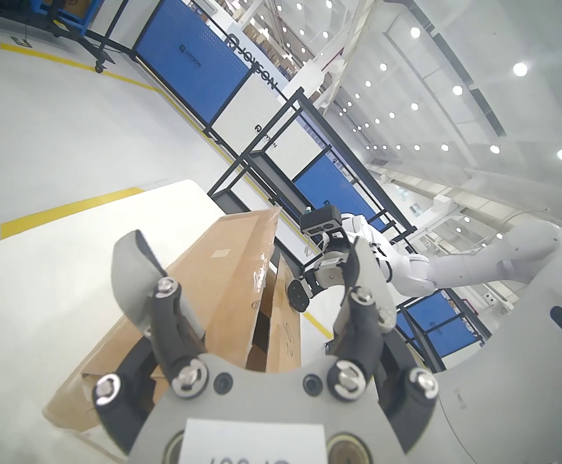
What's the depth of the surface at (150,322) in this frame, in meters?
0.07
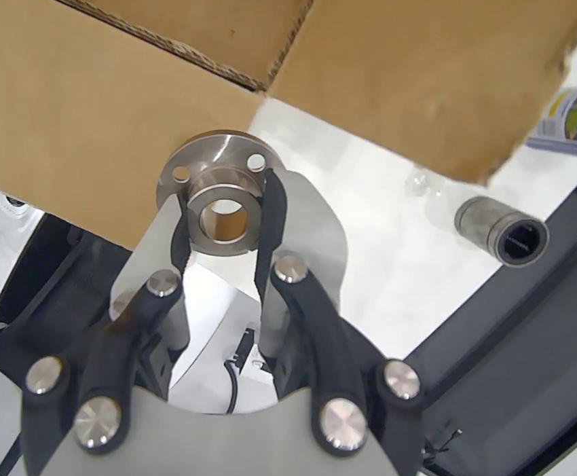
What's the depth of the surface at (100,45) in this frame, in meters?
0.16
